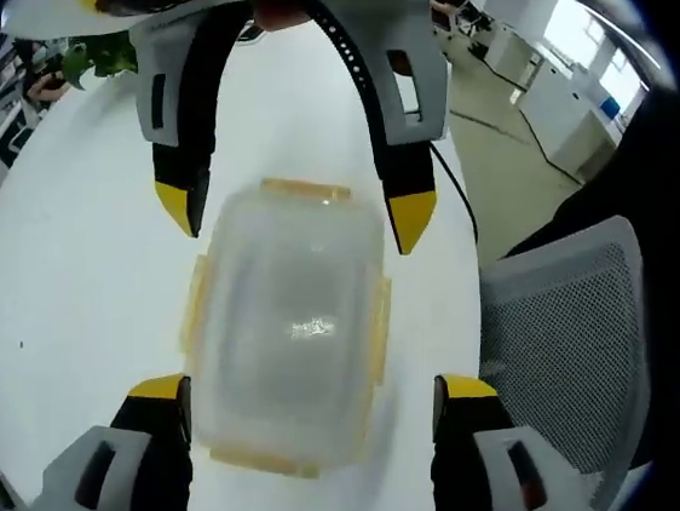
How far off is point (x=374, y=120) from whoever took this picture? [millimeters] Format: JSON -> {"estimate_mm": 82}
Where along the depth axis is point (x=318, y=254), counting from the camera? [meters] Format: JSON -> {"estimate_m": 0.224}
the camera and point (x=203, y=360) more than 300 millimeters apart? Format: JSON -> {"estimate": false}
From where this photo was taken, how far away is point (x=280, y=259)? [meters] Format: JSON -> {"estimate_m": 0.218}
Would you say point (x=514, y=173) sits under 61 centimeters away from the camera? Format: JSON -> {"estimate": false}
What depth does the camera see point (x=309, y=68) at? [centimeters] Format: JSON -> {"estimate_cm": 34.4}
